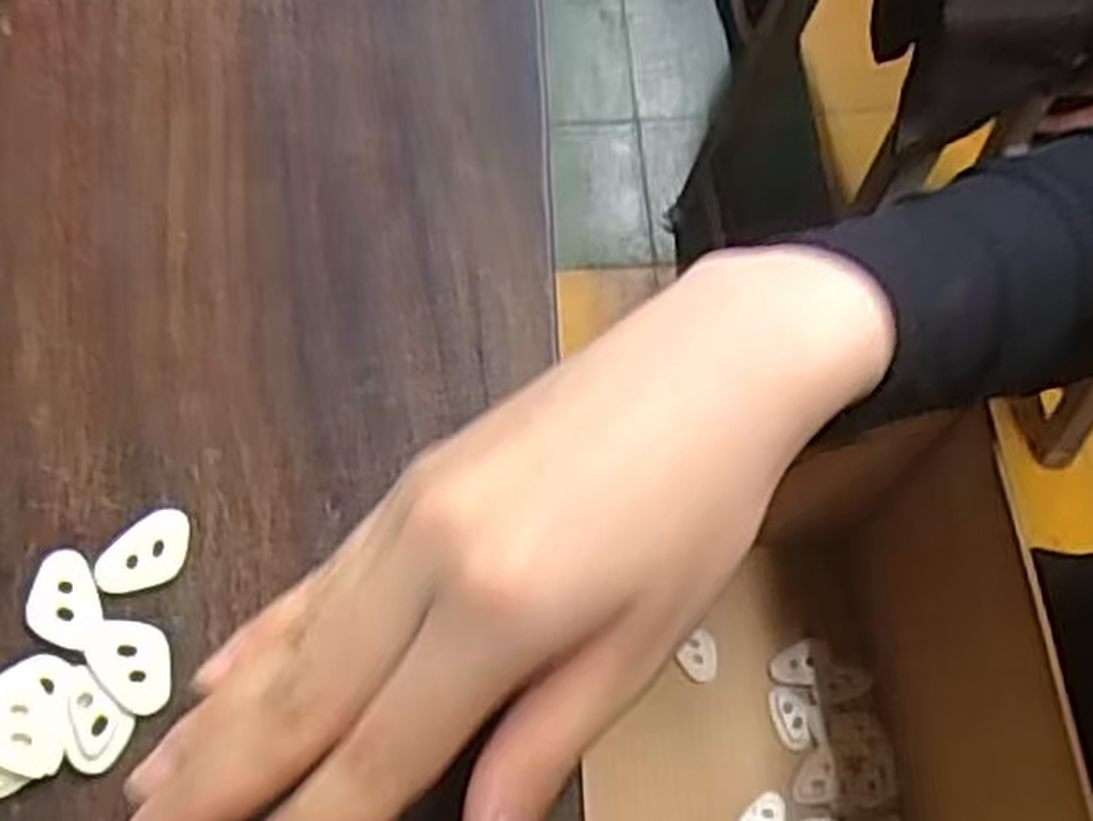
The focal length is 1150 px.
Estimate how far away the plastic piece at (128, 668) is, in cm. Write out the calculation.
Opposite edges: (133, 620), (133, 715)
Physical span ~ 2.3 cm
Apparent span = 715 - 620 = 95 px
Depth = focal length * physical span / apparent span = 1150 * 2.3 / 95 = 27.8 cm
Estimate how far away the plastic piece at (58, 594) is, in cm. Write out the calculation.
Opposite edges: (64, 549), (64, 650)
Physical span ~ 2.5 cm
Apparent span = 650 - 549 = 101 px
Depth = focal length * physical span / apparent span = 1150 * 2.5 / 101 = 28.5 cm
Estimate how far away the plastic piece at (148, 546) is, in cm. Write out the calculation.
Opposite edges: (98, 590), (189, 520)
Physical span ~ 2.9 cm
Apparent span = sqrt((189 - 98)**2 + (590 - 520)**2) = 115 px
Depth = focal length * physical span / apparent span = 1150 * 2.9 / 115 = 29.0 cm
